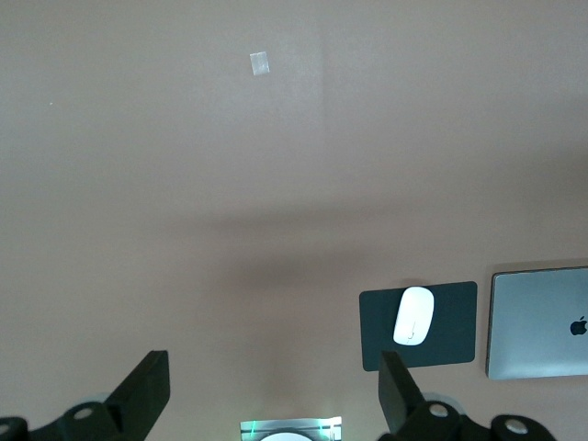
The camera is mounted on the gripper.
Give me a length estimate for the mouse @ <413, 315>.
A. 50 millimeters
B. 241 millimeters
C. 110 millimeters
D. 529 millimeters
Answer:
C
What would you say the width of the mouse @ <413, 315> is?
A. 37 millimeters
B. 100 millimeters
C. 60 millimeters
Answer:
C
Please report the distance between the lens and the mouse @ <413, 315>.
A. 617 millimeters
B. 1147 millimeters
Answer:
A
What's the straight distance from the mouse @ <413, 315> over to the laptop @ <537, 322>?
A. 229 millimeters
B. 361 millimeters
Answer:
A
